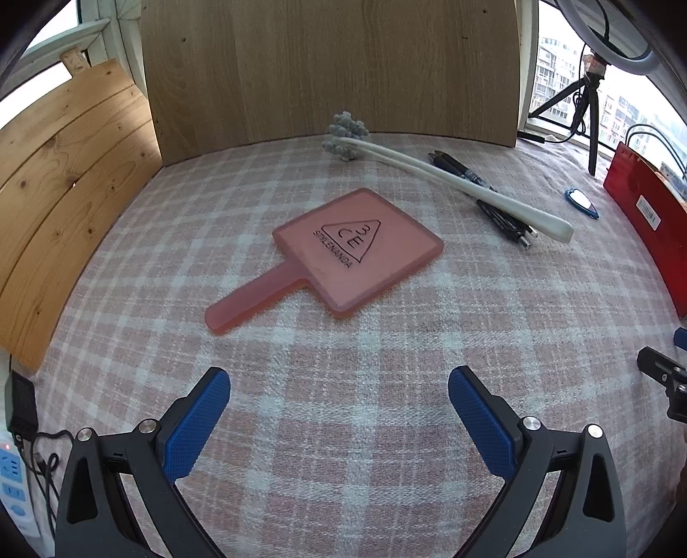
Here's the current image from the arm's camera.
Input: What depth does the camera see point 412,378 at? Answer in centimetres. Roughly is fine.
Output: 12
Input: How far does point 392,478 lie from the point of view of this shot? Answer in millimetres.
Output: 94
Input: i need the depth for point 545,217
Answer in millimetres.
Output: 146
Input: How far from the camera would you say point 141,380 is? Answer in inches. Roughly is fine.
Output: 5
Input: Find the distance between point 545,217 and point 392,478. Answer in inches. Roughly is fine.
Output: 8
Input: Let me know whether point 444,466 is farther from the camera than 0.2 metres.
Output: No
